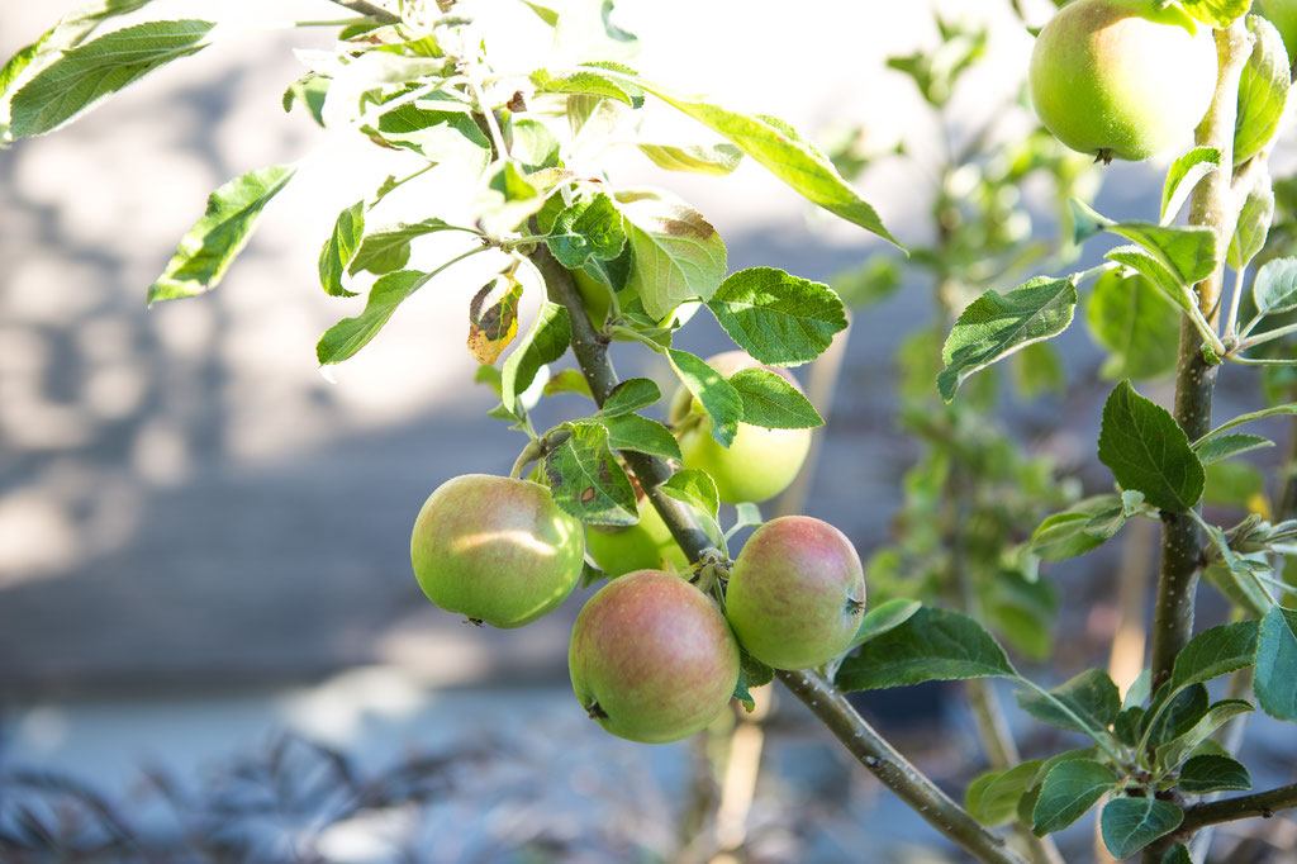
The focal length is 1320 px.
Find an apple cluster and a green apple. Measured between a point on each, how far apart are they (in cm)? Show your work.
Apple cluster: pixel (651, 582), depth ≈ 47.3 cm
Green apple: pixel (652, 658), depth ≈ 45.9 cm
Offset across the image ≈ 2.5 cm
Depth offset = 47.3 - 45.9 = 1.4 cm
Total distance = sqrt(offset across the image^2 + depth offset^2) = sqrt(2.5^2 + 1.4^2) = 2.9 cm
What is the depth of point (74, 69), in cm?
47.6
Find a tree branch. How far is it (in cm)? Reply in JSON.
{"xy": [1200, 373], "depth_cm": 52.2}
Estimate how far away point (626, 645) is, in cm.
46.3
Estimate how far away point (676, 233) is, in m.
0.480
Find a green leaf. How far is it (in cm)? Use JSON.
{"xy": [782, 156], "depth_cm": 42.1}
